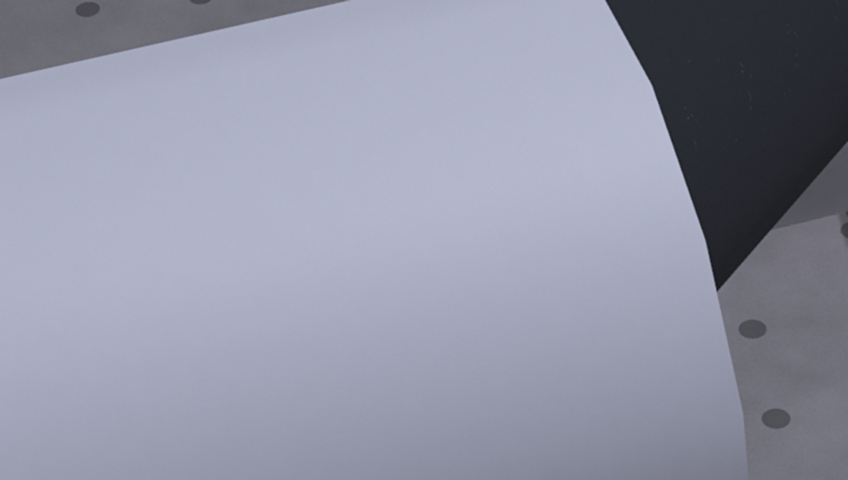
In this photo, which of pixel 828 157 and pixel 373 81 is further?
pixel 828 157

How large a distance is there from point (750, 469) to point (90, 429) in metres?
0.896

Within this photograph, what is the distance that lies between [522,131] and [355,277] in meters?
0.027

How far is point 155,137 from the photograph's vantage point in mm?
411

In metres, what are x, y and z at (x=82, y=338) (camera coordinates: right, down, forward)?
(-0.039, 0.011, 0.396)

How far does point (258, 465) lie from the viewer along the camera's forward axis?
397 millimetres

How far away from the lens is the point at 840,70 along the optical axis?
0.693 m

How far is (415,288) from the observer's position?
40.1 centimetres

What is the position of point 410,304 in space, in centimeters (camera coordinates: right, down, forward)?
(-0.2, 0.7, 40.0)

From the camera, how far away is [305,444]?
0.398 meters

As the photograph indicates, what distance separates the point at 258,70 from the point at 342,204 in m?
0.025

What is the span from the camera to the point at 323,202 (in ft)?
1.327

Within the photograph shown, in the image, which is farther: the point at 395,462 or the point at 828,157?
the point at 828,157

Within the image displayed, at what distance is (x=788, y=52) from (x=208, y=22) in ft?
2.839

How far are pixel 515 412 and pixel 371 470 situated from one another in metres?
0.018

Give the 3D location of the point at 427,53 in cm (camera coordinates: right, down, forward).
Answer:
(0.0, -2.3, 42.0)

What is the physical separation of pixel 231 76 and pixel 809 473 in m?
0.873

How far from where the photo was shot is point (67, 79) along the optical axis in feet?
1.407

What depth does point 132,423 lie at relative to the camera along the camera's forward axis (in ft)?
1.293

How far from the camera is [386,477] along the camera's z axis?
400 mm
